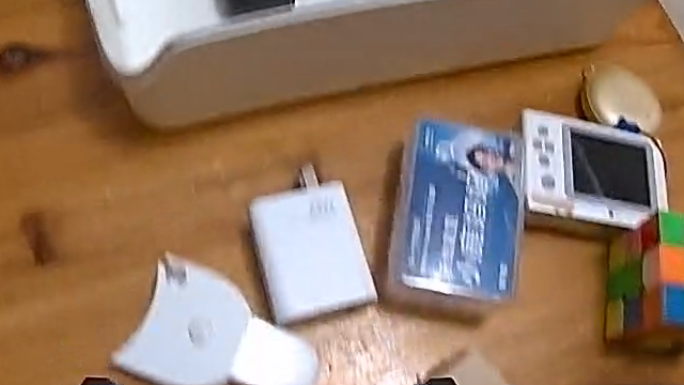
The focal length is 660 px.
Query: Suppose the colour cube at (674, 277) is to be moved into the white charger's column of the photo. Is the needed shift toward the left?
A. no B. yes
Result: B. yes
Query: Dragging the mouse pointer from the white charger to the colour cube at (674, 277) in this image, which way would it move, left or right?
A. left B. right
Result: B. right
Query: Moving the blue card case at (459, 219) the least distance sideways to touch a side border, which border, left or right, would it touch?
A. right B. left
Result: A. right
